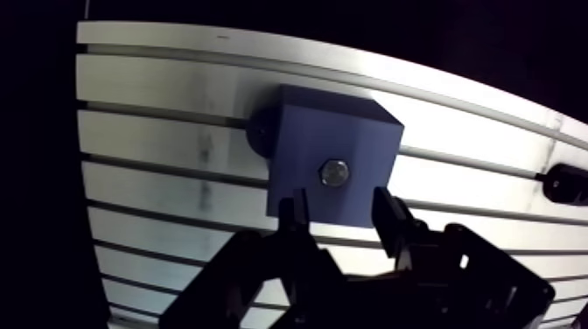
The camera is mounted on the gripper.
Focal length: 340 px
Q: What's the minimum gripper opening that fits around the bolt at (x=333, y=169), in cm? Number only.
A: 1.8
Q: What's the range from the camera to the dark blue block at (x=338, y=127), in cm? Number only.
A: 19.3
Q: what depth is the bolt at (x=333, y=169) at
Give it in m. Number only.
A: 0.202
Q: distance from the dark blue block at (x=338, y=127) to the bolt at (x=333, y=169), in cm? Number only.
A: 2.6
